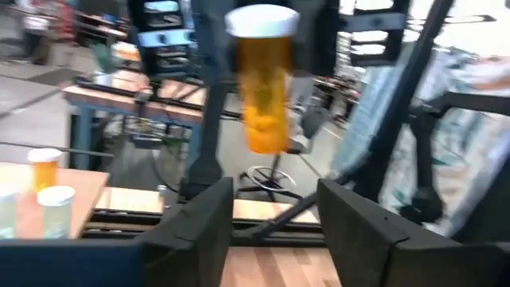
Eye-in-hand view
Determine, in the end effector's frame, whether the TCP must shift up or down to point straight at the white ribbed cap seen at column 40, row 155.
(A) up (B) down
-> B
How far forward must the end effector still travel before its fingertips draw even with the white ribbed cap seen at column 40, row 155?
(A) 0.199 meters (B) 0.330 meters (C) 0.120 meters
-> A
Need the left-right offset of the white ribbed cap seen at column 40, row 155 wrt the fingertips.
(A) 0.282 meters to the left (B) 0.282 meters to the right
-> A
